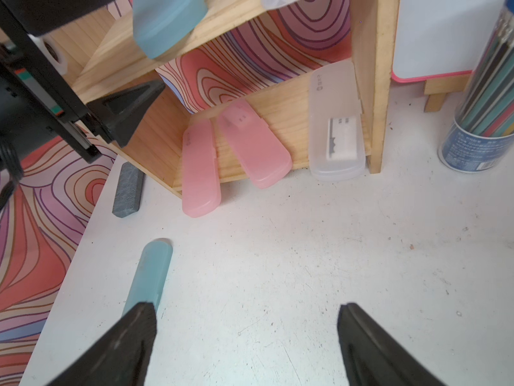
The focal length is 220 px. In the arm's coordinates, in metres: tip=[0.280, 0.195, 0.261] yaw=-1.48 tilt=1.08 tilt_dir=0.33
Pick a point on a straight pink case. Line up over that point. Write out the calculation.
Straight pink case: at (200, 167)
Spot straight below the gripper: (327, 333)
Offset right in the image: about -0.183 m
Offset up in the image: about 0.258 m
Image right, in the arm's axes = (cos(yaw), sin(yaw)) = (cos(-1.48), sin(-1.48)) = (0.091, -0.996)
Image up, in the arm's axes = (-sin(yaw), cos(yaw)) = (0.996, 0.091)
Move = offset right * image right + offset up * image up = -0.183 * (0.091, -0.996) + 0.258 * (0.996, 0.091) = (0.240, 0.206) m
Goal = tip + move = (0.280, 0.195) + (0.240, 0.206) = (0.520, 0.401) m
Length of the move = sqrt(0.240^2 + 0.206^2) = 0.316 m
Lined up to begin with (within 0.02 m)? 0.316 >= 0.02, so no
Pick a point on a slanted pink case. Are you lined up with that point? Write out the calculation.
Slanted pink case: at (252, 143)
Spot straight below the gripper: (327, 333)
Offset right in the image: about -0.071 m
Offset up in the image: about 0.271 m
Image right, in the arm's axes = (cos(yaw), sin(yaw)) = (cos(-1.48), sin(-1.48)) = (0.091, -0.996)
Image up, in the arm's axes = (-sin(yaw), cos(yaw)) = (0.996, 0.091)
Move = offset right * image right + offset up * image up = -0.071 * (0.091, -0.996) + 0.271 * (0.996, 0.091) = (0.263, 0.095) m
Goal = tip + move = (0.280, 0.195) + (0.263, 0.095) = (0.543, 0.290) m
Length of the move = sqrt(0.263^2 + 0.095^2) = 0.280 m
Lined up (within 0.02 m)? 0.280 >= 0.02, so no
